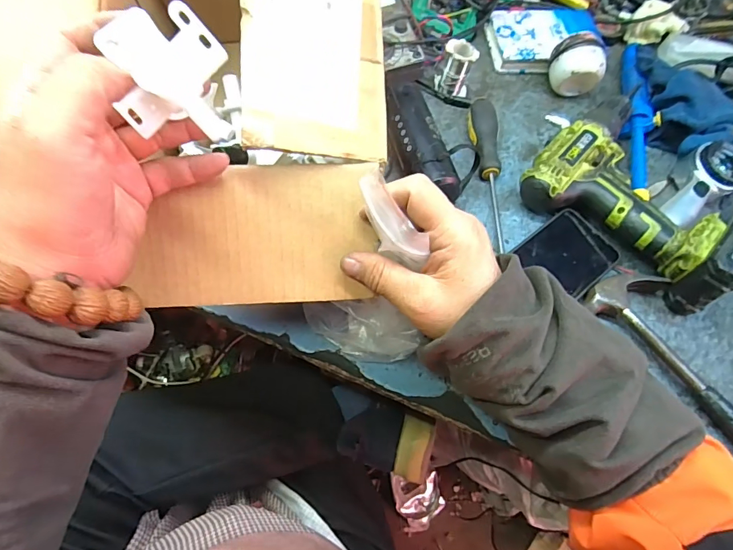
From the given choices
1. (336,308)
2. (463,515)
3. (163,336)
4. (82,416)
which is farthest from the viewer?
(163,336)

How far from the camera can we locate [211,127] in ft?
0.795

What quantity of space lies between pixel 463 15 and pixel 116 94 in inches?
22.28

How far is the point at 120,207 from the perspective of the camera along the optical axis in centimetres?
24.8

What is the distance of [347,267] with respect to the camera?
11.92 inches

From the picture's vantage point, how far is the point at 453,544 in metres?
0.996

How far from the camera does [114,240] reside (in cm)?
23.3

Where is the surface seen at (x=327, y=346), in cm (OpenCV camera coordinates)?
(-3.7, 6.6, 38.7)

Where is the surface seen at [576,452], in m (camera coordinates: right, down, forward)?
(0.136, 0.116, 0.272)

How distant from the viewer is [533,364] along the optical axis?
273 millimetres

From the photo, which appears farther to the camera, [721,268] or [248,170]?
[721,268]

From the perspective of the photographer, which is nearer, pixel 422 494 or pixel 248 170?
pixel 248 170

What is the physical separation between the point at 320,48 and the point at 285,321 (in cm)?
22.8

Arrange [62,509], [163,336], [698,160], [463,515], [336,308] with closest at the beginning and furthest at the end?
[62,509]
[336,308]
[698,160]
[463,515]
[163,336]

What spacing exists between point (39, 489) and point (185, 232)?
0.565 ft

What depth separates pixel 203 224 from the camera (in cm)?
30.1

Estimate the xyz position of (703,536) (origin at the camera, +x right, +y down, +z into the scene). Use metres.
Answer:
(0.206, 0.160, 0.254)

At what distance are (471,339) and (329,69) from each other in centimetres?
21.3

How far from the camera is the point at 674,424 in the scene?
275mm

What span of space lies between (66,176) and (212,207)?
10.9cm

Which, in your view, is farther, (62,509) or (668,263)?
(668,263)

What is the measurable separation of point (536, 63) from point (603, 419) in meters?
0.490

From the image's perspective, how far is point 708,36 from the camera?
2.064 ft
